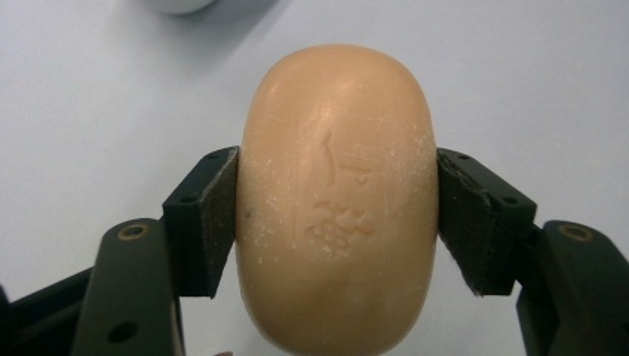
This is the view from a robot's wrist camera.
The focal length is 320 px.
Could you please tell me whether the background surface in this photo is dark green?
No, it's whitish.
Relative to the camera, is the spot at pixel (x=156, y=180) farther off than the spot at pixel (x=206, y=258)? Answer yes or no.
yes
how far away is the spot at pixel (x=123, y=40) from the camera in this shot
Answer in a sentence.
In camera coordinates, the spot at pixel (x=123, y=40) has a depth of 212 mm.
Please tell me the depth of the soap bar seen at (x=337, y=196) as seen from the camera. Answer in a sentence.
Judging by eye, the soap bar seen at (x=337, y=196) is 77 mm from the camera.
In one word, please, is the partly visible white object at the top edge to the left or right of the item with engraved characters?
Left
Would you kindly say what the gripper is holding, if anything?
An orange-tan bar of soap
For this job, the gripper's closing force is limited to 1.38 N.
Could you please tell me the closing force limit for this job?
1.38 N
